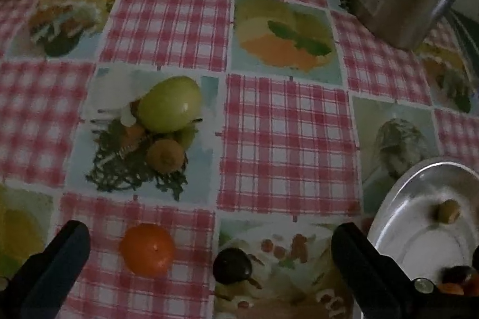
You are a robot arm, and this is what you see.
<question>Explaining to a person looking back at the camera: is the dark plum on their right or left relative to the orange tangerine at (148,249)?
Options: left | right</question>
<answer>left</answer>
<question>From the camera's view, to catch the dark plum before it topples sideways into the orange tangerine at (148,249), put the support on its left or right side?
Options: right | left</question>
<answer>left</answer>
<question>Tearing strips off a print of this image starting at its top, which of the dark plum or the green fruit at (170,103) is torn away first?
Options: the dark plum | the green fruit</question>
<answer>the green fruit</answer>
